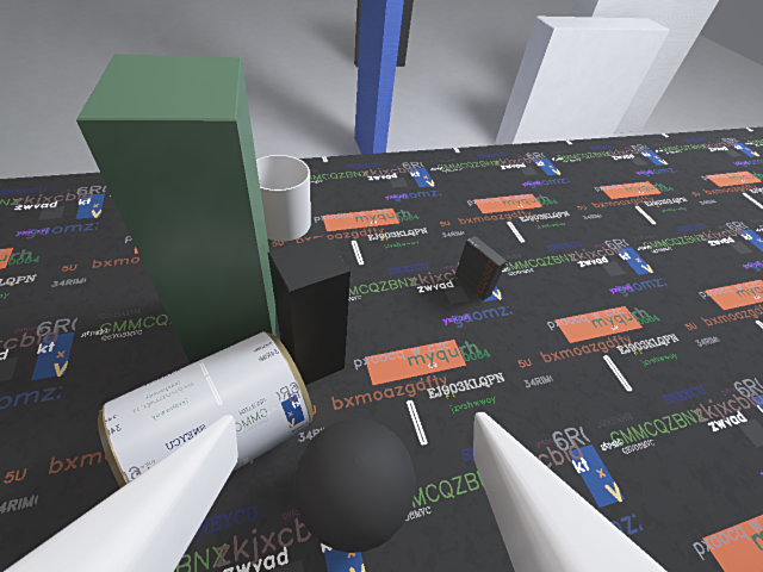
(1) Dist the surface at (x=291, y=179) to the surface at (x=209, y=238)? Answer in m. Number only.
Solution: 0.22
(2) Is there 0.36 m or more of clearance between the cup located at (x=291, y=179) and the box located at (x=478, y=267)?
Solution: no
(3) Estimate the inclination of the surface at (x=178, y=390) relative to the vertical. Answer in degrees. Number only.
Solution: 79
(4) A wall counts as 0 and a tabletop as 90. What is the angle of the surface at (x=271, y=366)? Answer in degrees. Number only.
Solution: 79
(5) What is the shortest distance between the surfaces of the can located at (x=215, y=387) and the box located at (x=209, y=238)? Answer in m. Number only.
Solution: 0.01
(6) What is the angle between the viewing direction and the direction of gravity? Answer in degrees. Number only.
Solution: 42
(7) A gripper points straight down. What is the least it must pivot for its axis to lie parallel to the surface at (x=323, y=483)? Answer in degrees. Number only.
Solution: 54
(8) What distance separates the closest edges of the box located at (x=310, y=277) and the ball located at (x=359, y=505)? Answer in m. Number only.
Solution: 0.06
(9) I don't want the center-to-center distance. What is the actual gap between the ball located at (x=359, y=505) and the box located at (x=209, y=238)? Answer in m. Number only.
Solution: 0.09
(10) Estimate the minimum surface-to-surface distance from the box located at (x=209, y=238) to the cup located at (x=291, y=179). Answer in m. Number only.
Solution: 0.07
